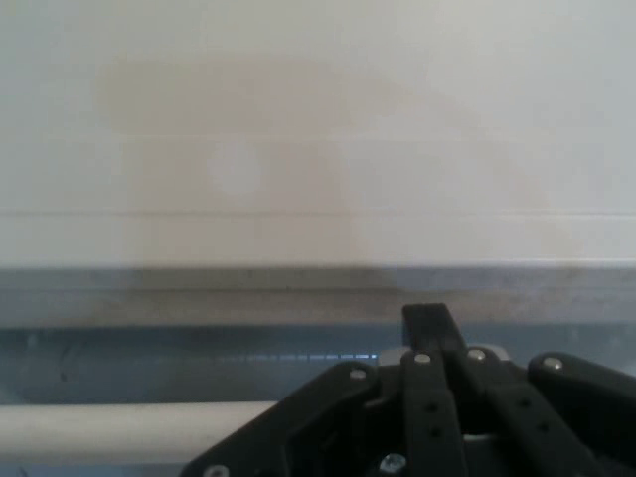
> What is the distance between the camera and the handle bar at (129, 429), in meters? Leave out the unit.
0.184
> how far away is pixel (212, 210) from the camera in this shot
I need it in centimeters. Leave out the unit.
20.7
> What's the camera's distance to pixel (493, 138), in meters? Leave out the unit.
0.229
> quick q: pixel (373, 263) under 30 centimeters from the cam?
yes
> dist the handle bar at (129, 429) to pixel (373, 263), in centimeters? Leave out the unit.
9.2
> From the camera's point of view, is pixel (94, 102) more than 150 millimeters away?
yes
